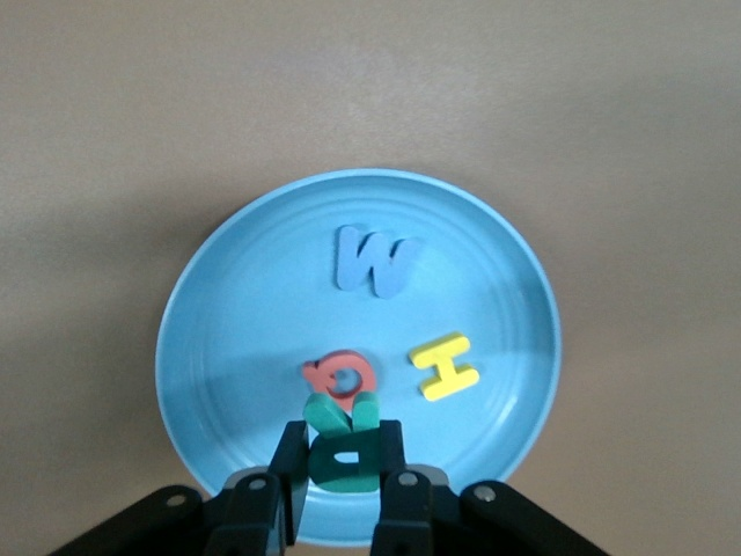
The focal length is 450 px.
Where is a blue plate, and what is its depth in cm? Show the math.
Pixel: (258, 307)
Opposite edges: (159, 332), (558, 328)
Size in the image = sqrt((558 - 159)^2 + (332 - 328)^2) = 399 px
Real size ≈ 19.1 cm
Depth = focal length * real size / size in the image = 450 * 19.1 / 399 = 21.5 cm
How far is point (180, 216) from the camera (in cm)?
21.3
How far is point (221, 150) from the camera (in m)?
0.209
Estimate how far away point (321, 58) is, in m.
0.206
